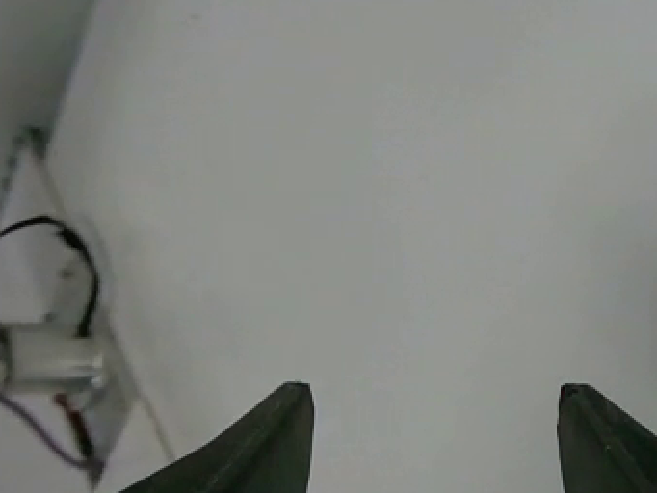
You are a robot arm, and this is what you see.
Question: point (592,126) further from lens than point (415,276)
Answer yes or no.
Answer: No

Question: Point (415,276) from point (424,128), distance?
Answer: Roughly 8.4 cm in a straight line.

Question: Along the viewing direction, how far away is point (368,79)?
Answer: 47.3 cm, roughly.

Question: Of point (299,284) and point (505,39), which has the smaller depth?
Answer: Should be point (505,39).

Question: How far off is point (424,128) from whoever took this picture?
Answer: Point (424,128) sits about 43.2 cm away.

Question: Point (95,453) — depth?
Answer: It's about 72.4 cm away.

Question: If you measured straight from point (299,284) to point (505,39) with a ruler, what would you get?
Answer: approx 21.1 cm

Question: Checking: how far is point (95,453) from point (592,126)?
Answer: Estimated: 56.4 cm.

